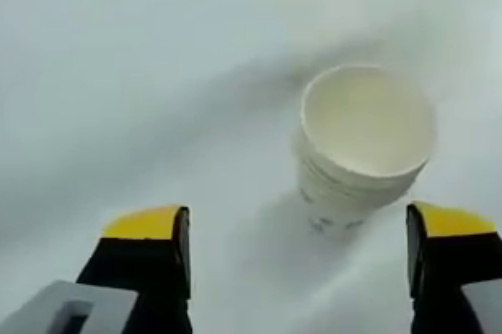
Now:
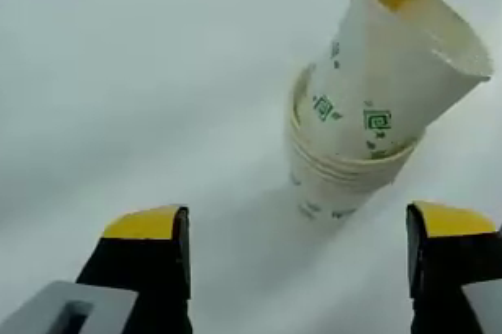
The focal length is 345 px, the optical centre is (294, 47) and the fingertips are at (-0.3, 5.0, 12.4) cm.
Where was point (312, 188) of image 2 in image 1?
[320, 201]
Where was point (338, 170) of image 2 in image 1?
[346, 183]
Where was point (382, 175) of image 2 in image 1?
[389, 188]
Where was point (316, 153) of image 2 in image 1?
[324, 167]
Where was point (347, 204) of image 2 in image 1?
[356, 216]
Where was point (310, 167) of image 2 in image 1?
[319, 181]
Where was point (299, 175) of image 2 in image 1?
[308, 189]
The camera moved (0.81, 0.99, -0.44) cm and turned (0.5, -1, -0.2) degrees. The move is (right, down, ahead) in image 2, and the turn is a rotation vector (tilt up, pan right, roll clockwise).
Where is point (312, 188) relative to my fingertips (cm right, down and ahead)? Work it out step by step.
Same point in image 1: (320, 201)
Lens distortion: too large to triangulate
Estimated depth ≈ 19.4 cm
Right of the camera ≈ 1.1 cm
Down from the camera ≈ 8.4 cm
From the fingertips = (right, down, depth) - fingertips = (1.1, 8.4, 19.4) - (-0.3, 5.0, 12.4) = (1.4, 3.4, 7.0) cm
Between the fingers? no
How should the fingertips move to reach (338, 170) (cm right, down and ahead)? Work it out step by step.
Same point in image 1: (346, 183)
Lens distortion: too large to triangulate
Estimated depth ≈ 17.2 cm
Right of the camera ≈ 2.3 cm
Down from the camera ≈ 6.4 cm
From the fingertips = (right, down, depth) - fingertips = (2.3, 6.4, 17.2) - (-0.3, 5.0, 12.4) = (2.6, 1.4, 4.8) cm
Between the fingers? no
